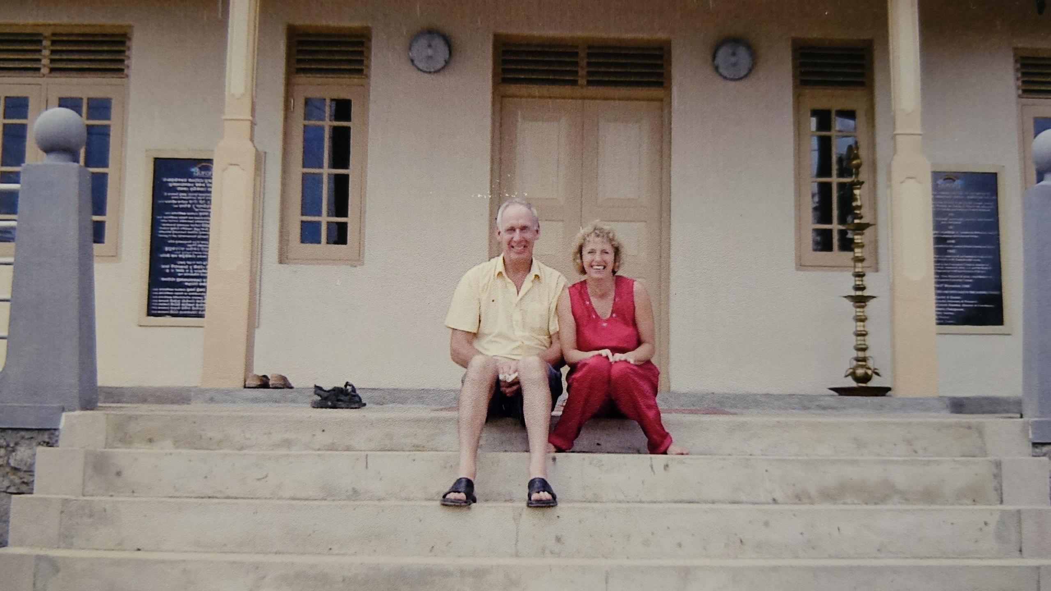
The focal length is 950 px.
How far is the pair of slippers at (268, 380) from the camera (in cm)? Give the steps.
Opposite edges: (244, 384), (291, 384)
Physical span ~ 30.5 cm
Apparent span = 291 - 244 = 47 px
Distance from the camera = focal length * physical span / apparent span = 950 * 30.5 / 47 = 616.5 cm
